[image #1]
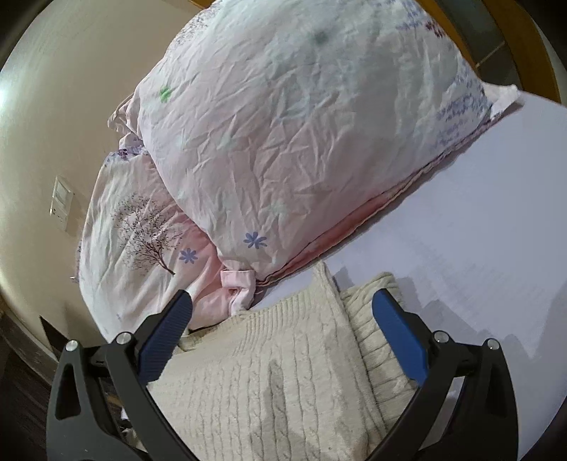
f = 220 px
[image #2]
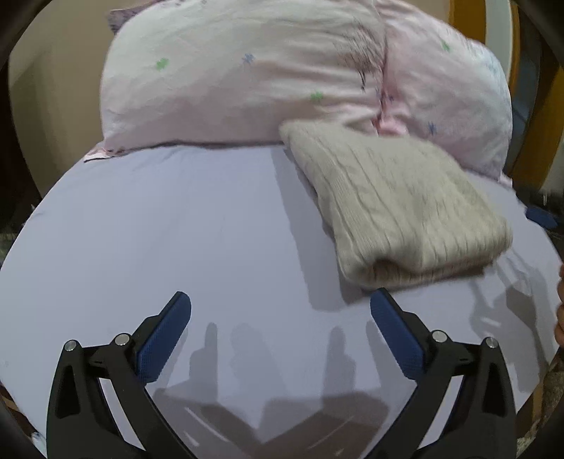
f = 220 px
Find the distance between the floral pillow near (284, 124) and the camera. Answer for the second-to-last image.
16.4 centimetres
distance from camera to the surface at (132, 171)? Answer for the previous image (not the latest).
26.4 centimetres
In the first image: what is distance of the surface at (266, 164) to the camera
18.4 centimetres
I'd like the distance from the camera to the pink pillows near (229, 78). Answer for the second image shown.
24.1 centimetres
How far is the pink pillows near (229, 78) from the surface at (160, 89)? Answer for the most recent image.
10.6 centimetres
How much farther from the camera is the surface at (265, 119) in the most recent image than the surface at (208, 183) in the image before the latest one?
7.4 centimetres
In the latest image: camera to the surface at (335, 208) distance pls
13.3 centimetres
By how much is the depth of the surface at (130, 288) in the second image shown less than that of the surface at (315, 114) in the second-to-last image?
2.6 centimetres
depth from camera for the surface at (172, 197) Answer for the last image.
20.3 centimetres
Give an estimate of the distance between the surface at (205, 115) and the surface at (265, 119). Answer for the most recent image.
8.7 centimetres
